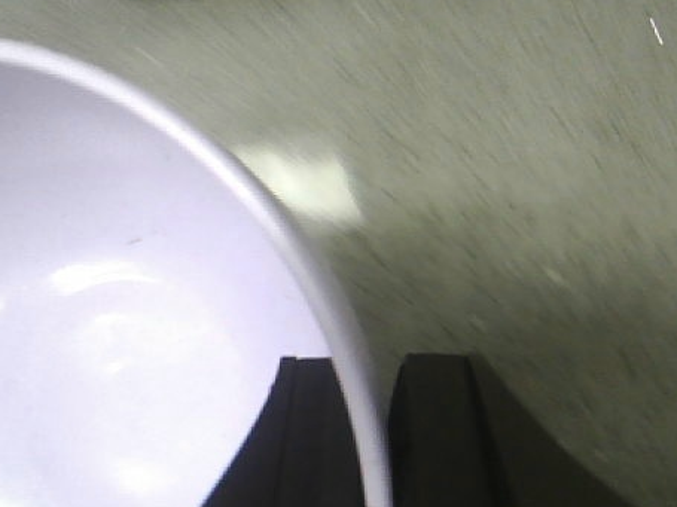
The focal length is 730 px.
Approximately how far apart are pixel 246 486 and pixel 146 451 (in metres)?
0.091

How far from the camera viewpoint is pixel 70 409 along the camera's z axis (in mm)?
170

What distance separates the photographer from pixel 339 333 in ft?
0.341

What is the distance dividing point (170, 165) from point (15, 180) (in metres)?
0.034

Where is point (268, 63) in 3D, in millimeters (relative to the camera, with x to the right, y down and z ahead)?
(-33, -91, 347)

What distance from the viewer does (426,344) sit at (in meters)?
0.289

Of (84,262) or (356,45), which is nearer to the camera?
(84,262)

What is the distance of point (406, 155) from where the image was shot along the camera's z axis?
0.319 m

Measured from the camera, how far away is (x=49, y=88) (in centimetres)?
12.7

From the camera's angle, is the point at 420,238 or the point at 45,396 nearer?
the point at 45,396

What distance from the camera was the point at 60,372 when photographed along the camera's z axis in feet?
0.557

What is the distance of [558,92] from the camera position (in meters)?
0.317

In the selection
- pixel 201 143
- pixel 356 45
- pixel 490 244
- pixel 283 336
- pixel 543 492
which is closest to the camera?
pixel 543 492

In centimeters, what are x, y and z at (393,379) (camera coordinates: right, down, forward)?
(2.1, 4.9, 28.7)

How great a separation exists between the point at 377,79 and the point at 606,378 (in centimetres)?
16.3

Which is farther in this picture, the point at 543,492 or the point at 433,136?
the point at 433,136

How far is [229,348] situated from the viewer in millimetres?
161

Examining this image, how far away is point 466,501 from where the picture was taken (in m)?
0.083

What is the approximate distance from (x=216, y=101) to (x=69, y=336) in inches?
7.78

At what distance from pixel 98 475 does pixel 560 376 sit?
6.78 inches

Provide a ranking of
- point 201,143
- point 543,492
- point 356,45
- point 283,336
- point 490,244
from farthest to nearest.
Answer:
point 356,45, point 490,244, point 283,336, point 201,143, point 543,492

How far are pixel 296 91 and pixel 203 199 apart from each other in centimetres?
20.5

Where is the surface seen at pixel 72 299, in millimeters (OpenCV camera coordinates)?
(-59, 10, 168)
